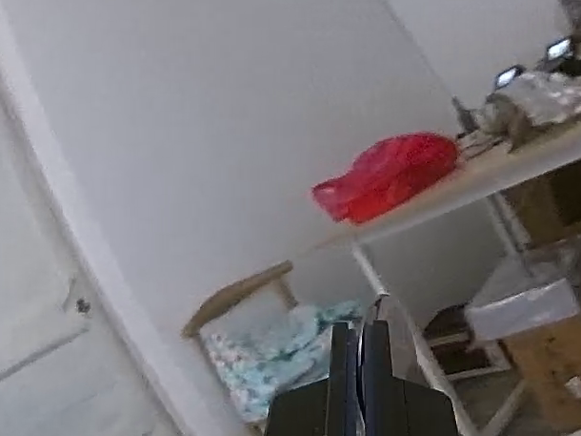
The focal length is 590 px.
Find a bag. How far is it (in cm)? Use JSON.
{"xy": [397, 168], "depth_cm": 121.1}
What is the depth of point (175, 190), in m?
1.646
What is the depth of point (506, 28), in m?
2.078
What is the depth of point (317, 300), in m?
1.806
